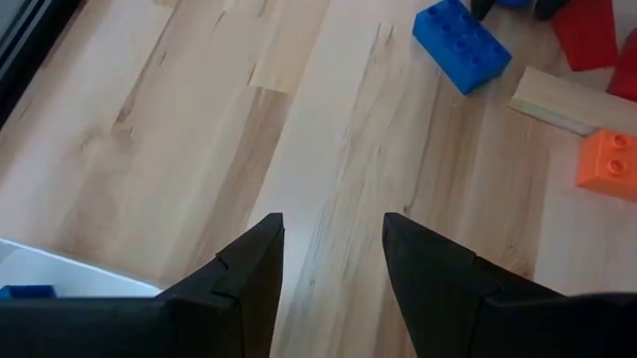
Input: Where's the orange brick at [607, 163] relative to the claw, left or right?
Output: Right
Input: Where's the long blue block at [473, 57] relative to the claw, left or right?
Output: Right
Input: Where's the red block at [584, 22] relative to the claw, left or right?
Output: Right
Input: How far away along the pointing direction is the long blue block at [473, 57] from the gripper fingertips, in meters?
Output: 0.138 meters
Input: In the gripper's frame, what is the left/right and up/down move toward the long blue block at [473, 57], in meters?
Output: 0.101 meters right; 0.049 meters up
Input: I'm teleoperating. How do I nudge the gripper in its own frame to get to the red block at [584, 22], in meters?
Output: 0.182 meters right; 0.071 meters up; 0.156 meters forward
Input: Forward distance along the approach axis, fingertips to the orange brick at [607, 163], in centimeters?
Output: 8.6 centimeters
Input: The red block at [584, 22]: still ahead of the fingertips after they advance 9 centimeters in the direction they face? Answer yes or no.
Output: Yes
